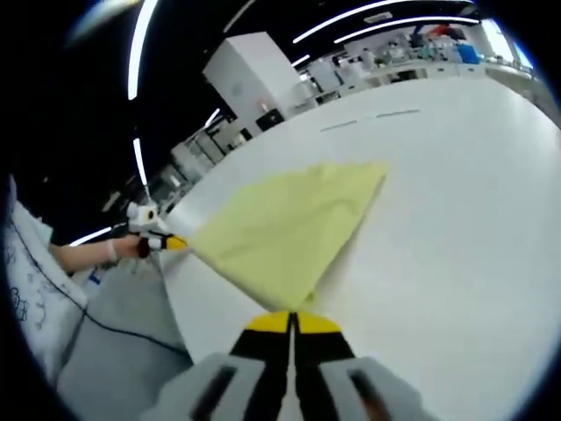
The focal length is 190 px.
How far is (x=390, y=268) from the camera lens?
0.399 ft

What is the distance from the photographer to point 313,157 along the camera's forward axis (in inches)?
14.33

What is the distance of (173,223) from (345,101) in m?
1.089

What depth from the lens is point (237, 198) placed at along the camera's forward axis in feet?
1.408

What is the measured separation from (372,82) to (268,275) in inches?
108.70

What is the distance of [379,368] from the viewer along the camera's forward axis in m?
0.049

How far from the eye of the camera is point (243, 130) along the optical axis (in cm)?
333.1

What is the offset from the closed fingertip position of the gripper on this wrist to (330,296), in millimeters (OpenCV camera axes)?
(20, 0, 7)

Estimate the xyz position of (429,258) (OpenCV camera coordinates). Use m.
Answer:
(0.103, 0.024, 0.105)

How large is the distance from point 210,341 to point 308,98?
9.281 ft

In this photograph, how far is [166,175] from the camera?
189.53 inches

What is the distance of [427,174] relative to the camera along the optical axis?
0.157 metres

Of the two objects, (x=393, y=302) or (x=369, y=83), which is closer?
(x=393, y=302)

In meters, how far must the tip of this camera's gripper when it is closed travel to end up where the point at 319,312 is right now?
0.017

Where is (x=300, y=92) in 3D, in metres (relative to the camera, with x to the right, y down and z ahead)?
(0.153, -1.949, 2.176)

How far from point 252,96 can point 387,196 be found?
3140mm

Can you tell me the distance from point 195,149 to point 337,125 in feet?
20.549

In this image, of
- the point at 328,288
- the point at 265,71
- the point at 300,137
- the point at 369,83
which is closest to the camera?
the point at 328,288

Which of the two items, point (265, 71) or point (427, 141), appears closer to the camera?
point (427, 141)

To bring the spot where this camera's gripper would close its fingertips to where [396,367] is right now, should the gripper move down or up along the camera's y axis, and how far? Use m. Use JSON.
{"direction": "down", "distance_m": 0.028}

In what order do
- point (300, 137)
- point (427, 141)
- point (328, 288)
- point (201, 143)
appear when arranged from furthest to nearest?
point (201, 143) → point (300, 137) → point (427, 141) → point (328, 288)

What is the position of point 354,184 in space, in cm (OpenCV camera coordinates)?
(7.7, -4.9, 20.5)

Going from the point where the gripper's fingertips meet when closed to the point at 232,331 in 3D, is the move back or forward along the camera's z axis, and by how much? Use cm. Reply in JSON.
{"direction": "forward", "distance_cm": 3.0}

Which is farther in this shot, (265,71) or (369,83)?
(265,71)

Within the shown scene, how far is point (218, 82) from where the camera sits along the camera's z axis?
2.377 meters

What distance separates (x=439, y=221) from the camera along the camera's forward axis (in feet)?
0.386

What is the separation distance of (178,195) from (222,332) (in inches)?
234.37
